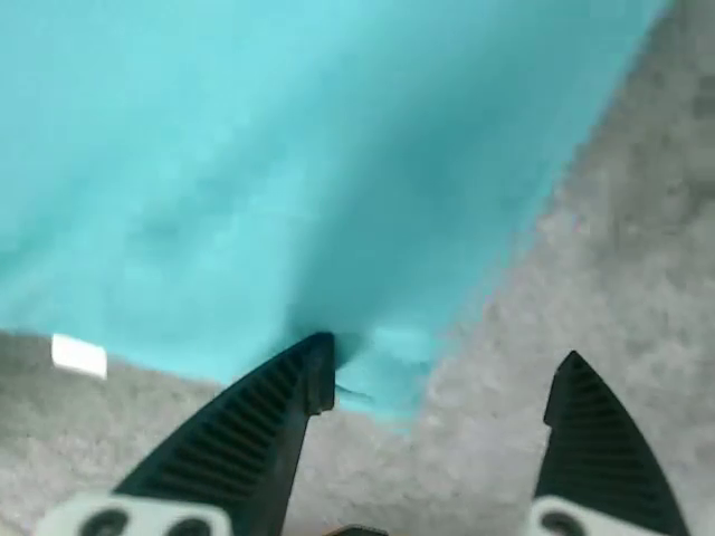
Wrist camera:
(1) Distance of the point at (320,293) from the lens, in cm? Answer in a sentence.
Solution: I'd estimate 14.7 cm.
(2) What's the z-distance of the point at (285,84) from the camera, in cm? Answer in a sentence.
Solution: The camera is 11.0 cm from the point at (285,84).
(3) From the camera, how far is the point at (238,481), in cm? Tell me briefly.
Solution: Roughly 8.4 cm.
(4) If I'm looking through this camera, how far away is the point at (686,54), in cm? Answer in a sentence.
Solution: The point at (686,54) sits about 10.6 cm away.
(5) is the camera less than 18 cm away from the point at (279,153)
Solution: Yes.
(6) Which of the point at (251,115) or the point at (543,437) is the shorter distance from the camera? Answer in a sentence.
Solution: The point at (251,115) is the nearer one.
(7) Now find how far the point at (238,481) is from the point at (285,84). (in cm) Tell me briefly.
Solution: Around 8.0 cm.
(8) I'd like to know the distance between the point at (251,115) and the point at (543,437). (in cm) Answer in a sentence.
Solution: They're about 15.9 cm apart.
